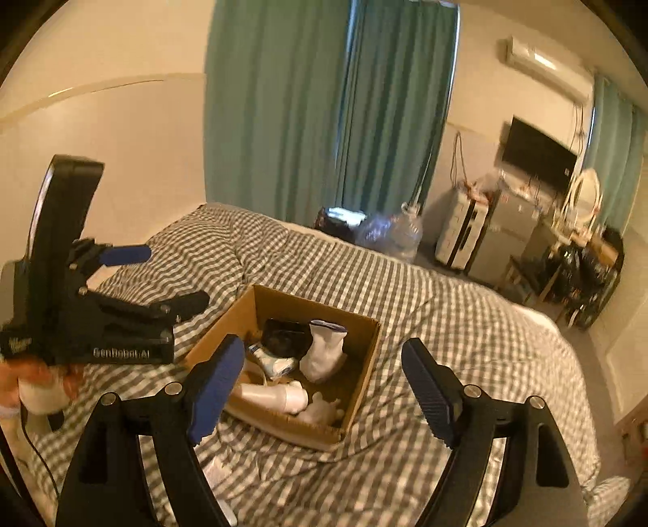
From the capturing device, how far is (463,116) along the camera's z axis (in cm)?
160.0

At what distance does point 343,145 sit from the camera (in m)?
2.169

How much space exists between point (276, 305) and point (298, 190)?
1.578m

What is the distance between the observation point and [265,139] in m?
1.253

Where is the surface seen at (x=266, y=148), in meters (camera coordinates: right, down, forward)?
(-0.338, -0.715, 1.297)

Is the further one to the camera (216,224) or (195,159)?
(195,159)

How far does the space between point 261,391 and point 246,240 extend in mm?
461

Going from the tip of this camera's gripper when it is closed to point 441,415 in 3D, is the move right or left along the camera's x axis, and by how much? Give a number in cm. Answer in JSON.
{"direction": "right", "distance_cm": 3.9}

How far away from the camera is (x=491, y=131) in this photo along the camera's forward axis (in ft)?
5.031

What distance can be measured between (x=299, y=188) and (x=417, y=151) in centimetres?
114.5

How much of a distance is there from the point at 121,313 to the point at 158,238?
55.1cm

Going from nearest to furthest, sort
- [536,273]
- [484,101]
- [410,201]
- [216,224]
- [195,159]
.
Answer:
[216,224] < [195,159] < [536,273] < [484,101] < [410,201]

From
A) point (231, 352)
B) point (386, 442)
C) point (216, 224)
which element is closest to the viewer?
point (231, 352)

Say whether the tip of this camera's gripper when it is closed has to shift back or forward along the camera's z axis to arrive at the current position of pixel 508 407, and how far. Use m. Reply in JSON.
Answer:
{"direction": "back", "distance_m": 0.069}

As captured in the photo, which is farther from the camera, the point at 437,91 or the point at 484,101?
the point at 437,91

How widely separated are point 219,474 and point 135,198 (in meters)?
0.779

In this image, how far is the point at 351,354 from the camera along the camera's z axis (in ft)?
1.348

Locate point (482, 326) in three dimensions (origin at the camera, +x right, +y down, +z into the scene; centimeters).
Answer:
(29.9, 10.2, 39.8)

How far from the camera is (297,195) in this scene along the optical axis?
1844 millimetres

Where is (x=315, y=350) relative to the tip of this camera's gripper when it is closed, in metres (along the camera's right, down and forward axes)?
(-0.015, 0.082, 0.238)

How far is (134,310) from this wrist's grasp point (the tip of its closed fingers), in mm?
115

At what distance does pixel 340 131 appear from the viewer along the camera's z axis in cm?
208.3

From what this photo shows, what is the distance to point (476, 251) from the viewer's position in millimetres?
1765

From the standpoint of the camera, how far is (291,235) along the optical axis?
0.726m

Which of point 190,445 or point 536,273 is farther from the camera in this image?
point 536,273

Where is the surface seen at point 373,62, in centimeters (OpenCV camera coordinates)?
(44.5, -191.3, 165.0)

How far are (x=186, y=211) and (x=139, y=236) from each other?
0.246 meters
